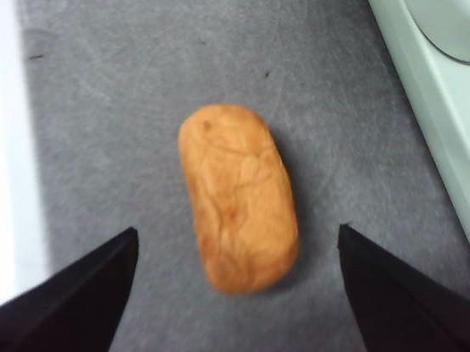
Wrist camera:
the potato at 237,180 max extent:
9.0 cm
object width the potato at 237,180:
4.6 cm
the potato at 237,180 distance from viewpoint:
17.2 cm
